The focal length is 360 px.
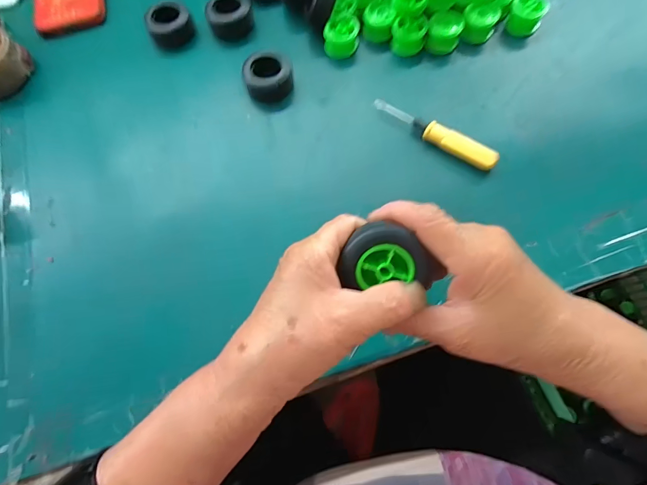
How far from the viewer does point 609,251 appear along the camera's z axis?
0.289 meters

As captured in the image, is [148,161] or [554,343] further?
[148,161]

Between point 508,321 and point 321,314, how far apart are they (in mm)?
92

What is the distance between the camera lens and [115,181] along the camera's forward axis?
34.3 centimetres

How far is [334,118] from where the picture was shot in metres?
0.358

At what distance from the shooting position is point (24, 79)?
38.9 centimetres

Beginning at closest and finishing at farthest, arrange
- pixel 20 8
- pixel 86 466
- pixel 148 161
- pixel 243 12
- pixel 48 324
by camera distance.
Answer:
pixel 86 466 < pixel 48 324 < pixel 148 161 < pixel 243 12 < pixel 20 8

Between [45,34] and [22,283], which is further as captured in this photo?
[45,34]

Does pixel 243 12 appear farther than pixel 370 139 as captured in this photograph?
Yes

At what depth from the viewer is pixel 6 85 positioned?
0.376m

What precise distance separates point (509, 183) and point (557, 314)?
0.551 ft

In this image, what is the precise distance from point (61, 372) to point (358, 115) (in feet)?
1.111

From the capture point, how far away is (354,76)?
37.8cm

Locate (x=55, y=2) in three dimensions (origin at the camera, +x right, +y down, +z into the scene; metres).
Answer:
(-0.302, -0.271, 0.417)

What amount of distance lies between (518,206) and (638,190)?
105 millimetres

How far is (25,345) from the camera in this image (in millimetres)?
295

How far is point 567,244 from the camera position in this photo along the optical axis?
0.294 metres

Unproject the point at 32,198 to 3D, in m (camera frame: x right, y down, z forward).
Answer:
(-0.267, -0.041, 0.340)

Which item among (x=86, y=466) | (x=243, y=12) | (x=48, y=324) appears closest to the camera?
(x=86, y=466)

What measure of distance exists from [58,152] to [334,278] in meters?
0.334

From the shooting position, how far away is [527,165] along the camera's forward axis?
0.321 meters

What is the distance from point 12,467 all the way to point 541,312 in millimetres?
358

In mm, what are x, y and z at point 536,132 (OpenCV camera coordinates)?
(201, -104, 337)
